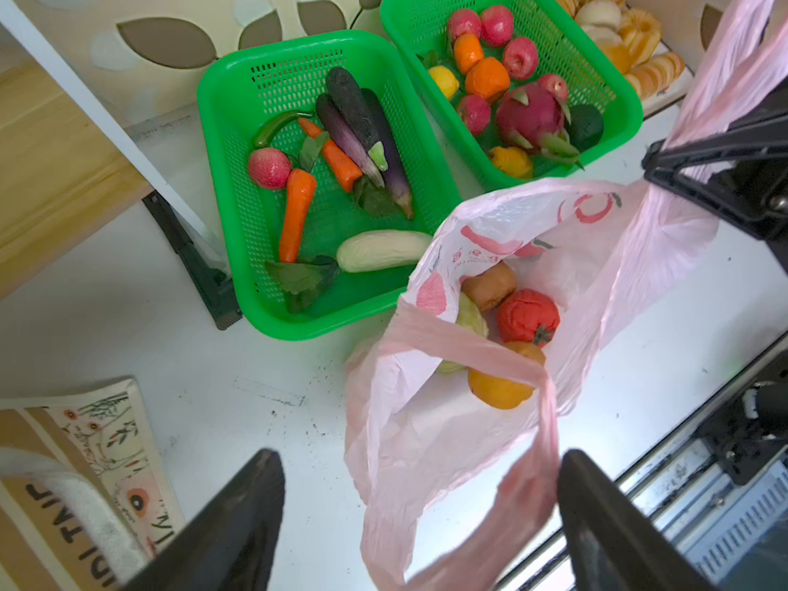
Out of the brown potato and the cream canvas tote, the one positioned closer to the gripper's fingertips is the cream canvas tote.
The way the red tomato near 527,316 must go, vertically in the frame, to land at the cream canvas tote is down.
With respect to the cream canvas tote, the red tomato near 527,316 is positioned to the right in the frame.
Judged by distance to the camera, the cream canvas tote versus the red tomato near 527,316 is closer.
